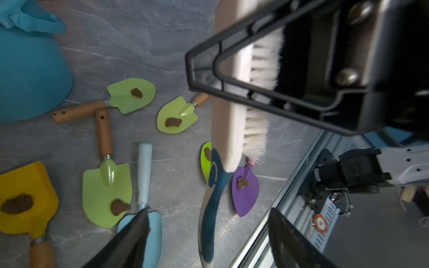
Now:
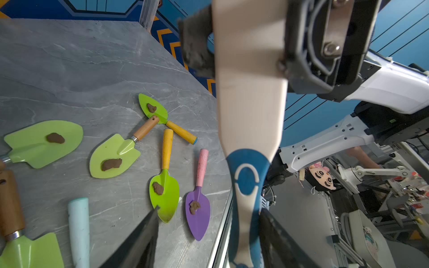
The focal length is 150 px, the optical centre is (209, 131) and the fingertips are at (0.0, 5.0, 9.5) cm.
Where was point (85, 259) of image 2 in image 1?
[145, 191]
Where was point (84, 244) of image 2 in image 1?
[146, 179]
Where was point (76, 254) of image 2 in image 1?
[140, 185]
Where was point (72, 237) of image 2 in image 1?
[138, 172]
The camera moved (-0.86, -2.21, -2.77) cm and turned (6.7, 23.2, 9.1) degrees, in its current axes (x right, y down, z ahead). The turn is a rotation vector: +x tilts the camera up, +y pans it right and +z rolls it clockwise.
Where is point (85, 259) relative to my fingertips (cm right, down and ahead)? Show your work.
Same point in image 1: (145, 191)
Lens distortion: small
With the camera's turn undone = (145, 191) rotated by (-6.7, -23.2, -9.1) degrees = (61, 256)
Parallax in x = 61 - 85 = -24 px
Pixels from centre = 61 - 209 = -148 px
Depth = (focal length * move right - pixels from centre * move ahead) / parallax = (150 * (-0.86) - (-148) * (-2.77)) / (-24) = (-129 - 409.96) / (-24) = -538.96 / (-24) = 22.5 cm
Right of the camera ~ -18.7 cm
Down from the camera ~ 18.0 cm
From the fingertips = (right, down, depth) - fingertips = (-18.7, 18.0, 22.5) - (0.0, 5.0, 9.5) = (-18.7, 13.0, 13.0) cm
Is that point where the fingertips would close? no
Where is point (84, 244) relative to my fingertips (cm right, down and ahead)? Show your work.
Same point in image 1: (146, 179)
Lens distortion: small
With the camera's turn undone = (146, 179) rotated by (-6.7, -23.2, -9.1) degrees = (61, 238)
Parallax in x = 61 - 84 = -23 px
Pixels from centre = 61 - 209 = -148 px
Depth = (focal length * move right - pixels from centre * move ahead) / parallax = (150 * (-0.86) - (-148) * (-2.77)) / (-23) = (-129 - 409.96) / (-23) = -538.96 / (-23) = 23.4 cm
Right of the camera ~ -19.5 cm
Down from the camera ~ 16.5 cm
From the fingertips = (right, down, depth) - fingertips = (-19.5, 16.5, 23.4) - (0.0, 5.0, 9.5) = (-19.5, 11.5, 13.9) cm
Is that point where the fingertips would close? no
